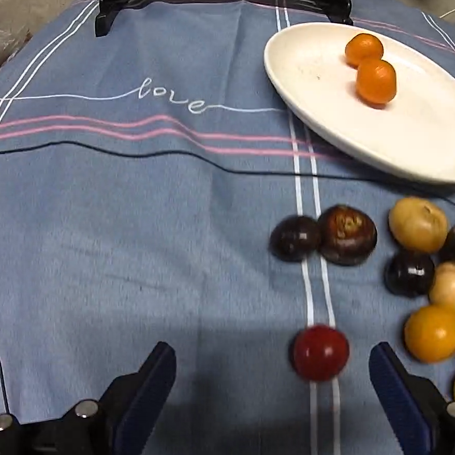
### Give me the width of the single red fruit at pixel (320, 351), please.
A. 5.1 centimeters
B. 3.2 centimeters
B

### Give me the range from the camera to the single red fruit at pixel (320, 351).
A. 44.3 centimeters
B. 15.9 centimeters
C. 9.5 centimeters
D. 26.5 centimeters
B

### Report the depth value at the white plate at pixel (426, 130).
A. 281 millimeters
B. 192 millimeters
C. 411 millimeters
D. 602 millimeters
A

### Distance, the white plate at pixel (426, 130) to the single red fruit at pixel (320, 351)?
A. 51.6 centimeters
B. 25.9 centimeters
B

